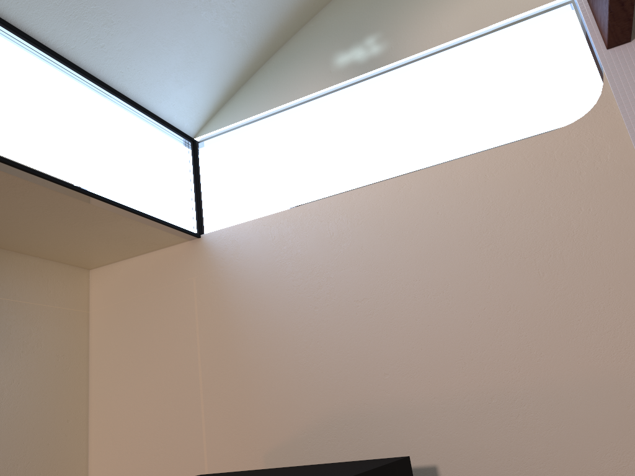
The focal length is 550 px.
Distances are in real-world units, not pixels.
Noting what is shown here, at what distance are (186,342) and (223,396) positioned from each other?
1.17 ft

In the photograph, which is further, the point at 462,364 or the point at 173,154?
the point at 173,154

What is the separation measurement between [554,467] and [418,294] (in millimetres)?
807

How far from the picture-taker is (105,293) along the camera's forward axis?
312cm

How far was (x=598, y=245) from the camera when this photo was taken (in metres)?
2.05

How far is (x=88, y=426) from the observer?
2941 mm

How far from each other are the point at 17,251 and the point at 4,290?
22 cm

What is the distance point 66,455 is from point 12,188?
1418 millimetres

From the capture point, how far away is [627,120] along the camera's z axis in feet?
6.98

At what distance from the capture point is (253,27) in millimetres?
2860

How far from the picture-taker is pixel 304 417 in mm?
2416

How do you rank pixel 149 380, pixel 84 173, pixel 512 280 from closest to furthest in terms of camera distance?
pixel 512 280, pixel 84 173, pixel 149 380

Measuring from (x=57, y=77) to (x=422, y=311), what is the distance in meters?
1.86

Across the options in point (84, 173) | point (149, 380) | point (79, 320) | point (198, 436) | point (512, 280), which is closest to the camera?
point (512, 280)

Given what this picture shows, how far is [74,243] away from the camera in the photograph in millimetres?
2781

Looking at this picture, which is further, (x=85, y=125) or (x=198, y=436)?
(x=198, y=436)

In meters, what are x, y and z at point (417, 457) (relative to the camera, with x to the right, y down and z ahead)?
(0.39, 0.78, 2.17)

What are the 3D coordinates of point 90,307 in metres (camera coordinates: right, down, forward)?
(-1.30, 0.27, 3.15)

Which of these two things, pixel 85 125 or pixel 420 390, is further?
pixel 85 125

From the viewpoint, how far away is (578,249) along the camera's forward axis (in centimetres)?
208

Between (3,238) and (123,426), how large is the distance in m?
1.10

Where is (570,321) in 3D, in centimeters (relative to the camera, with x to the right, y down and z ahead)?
(93, 23, 203)

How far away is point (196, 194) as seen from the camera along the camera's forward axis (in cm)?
301
